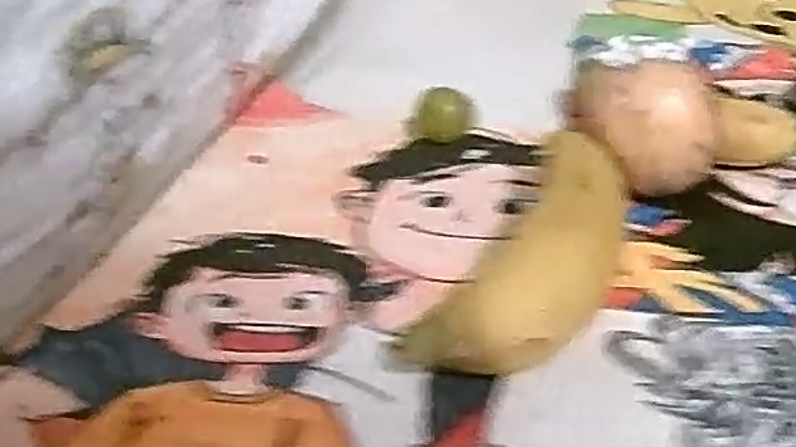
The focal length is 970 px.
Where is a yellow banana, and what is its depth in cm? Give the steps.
Position in the image: (547, 275)
Edge pixels: (494, 247), (590, 318)
Apparent span = √((590 − 494)² + (318 − 247)²) = 119 px
Actual span ≈ 3.5 cm
Distance = focal length × actual span ÷ apparent span = 970 × 3.5 ÷ 119 = 28.5 cm
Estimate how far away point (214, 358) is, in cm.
27.9
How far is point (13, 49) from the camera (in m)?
0.21
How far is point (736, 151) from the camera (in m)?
0.38
